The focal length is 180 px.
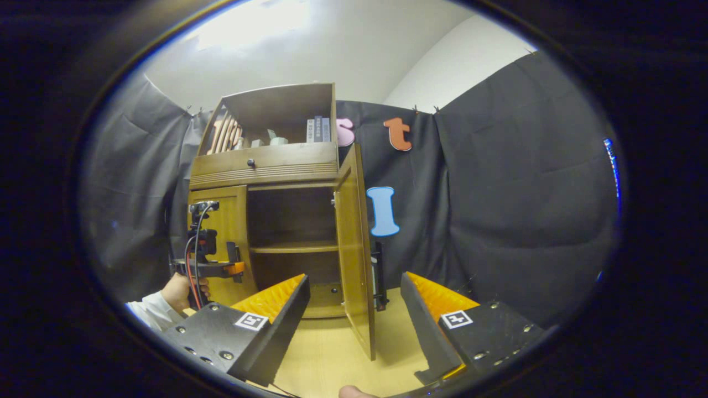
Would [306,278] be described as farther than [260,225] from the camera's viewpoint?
No

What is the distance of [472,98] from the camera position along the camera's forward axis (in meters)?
0.820

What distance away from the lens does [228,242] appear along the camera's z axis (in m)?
0.447

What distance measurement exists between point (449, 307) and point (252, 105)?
106.6 cm

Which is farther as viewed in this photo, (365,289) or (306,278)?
(365,289)

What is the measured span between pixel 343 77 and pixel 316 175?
2.106m

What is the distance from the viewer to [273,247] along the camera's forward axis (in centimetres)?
55.3

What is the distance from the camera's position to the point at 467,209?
0.921 metres

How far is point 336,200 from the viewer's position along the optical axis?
0.525 metres

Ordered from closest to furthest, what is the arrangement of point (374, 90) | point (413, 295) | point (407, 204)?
1. point (413, 295)
2. point (407, 204)
3. point (374, 90)

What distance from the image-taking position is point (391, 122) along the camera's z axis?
3.629ft

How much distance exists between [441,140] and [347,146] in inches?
28.33

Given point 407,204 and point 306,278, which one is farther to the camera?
point 407,204

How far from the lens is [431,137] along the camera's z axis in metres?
1.141

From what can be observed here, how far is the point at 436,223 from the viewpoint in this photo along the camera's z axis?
105.9 centimetres

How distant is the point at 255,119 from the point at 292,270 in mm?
982

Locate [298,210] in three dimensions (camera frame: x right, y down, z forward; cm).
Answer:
(-27.8, 4.3, 84.8)

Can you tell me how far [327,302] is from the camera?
65.9 cm

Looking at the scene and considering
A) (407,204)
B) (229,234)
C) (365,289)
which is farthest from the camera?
(407,204)

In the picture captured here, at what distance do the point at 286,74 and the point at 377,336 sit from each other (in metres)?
2.699

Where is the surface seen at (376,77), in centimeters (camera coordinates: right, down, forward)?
(29.0, -189.3, 177.4)

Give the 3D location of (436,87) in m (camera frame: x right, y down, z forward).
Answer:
(0.764, -1.229, 1.195)

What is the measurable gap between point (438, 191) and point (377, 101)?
203.5cm
